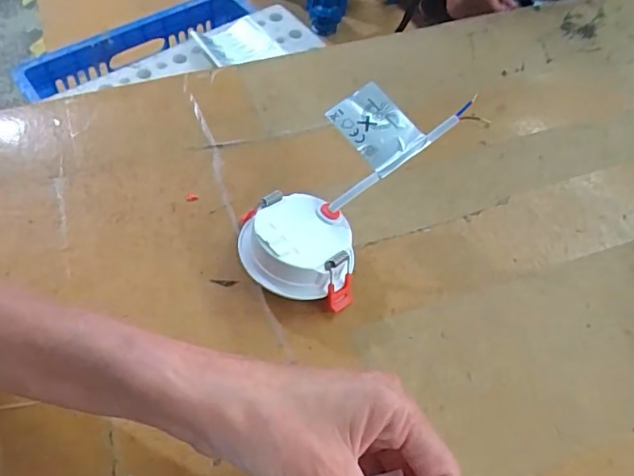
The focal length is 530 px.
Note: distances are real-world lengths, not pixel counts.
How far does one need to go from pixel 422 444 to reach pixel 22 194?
29.8cm

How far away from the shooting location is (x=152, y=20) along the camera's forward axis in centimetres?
104.5

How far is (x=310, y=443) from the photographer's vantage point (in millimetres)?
200

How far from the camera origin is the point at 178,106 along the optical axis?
410mm

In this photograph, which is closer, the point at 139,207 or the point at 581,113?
the point at 139,207

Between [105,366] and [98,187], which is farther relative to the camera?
[98,187]

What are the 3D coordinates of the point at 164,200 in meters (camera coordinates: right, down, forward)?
(-0.103, -0.025, 0.360)

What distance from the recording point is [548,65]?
464 millimetres

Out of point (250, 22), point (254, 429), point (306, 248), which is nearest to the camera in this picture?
point (254, 429)

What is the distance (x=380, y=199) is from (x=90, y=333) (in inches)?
8.55

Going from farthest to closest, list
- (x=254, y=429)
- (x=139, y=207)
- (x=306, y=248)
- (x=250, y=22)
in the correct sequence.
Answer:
(x=250, y=22) → (x=139, y=207) → (x=306, y=248) → (x=254, y=429)

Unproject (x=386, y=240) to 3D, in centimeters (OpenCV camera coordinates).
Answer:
(4.7, 0.1, 35.7)

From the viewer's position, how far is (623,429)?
29.6 cm

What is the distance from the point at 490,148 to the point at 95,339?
12.27 inches

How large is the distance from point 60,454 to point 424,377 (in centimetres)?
19.9

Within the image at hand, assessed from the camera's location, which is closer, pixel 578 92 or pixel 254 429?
pixel 254 429

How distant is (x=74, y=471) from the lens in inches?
10.48

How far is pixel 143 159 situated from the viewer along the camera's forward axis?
1.235 feet

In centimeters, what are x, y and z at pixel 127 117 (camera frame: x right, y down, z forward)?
(-14.5, -9.2, 40.6)

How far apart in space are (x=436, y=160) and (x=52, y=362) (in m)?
0.283

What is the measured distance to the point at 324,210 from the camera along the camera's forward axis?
330 mm

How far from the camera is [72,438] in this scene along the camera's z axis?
0.899 feet

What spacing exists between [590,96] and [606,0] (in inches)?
5.77
